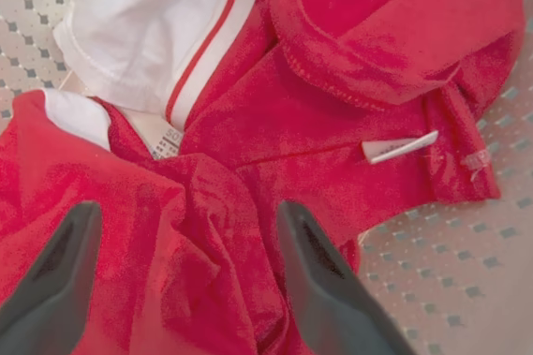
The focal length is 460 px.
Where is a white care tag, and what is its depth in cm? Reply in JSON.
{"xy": [381, 151], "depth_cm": 18.5}
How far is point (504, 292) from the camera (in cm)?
14.3
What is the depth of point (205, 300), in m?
0.16
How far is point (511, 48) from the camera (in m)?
0.17
